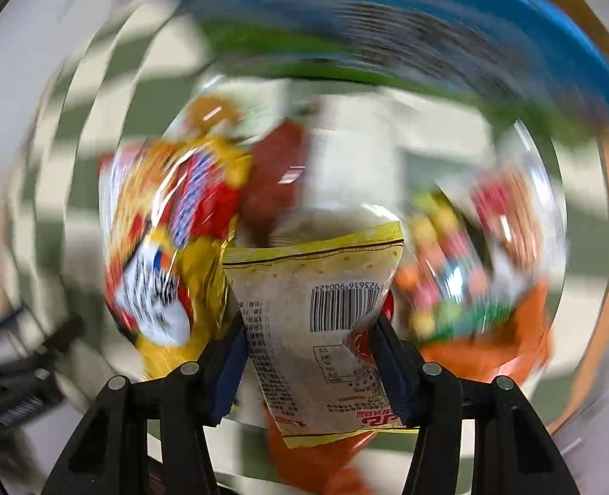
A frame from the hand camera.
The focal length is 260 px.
Q1. how far is the spot at x=511, y=142 from the spot at x=224, y=173 in real life
Give it in centimetres.
A1. About 24.4 cm.

Q2. please estimate depth for the spot at x=335, y=220
Give it in centimetres.
A2. It's 18.0 cm away.

Q3. How much distance separates the camera from the spot at x=395, y=125? Give it in centimetres.
A3. The spot at x=395, y=125 sits about 17.7 cm away.

Q4. Give the depth of the spot at x=266, y=330 relative to the camera. Give it in centimetres.
A4. It's about 10.5 cm away.

Q5. The spot at x=345, y=216 — depth? Give it in centimetres.
A5. Maybe 17.9 cm.

Q6. What is the distance between the camera and the spot at x=511, y=142? Give it in centimetres.
A6. Approximately 16.2 cm.

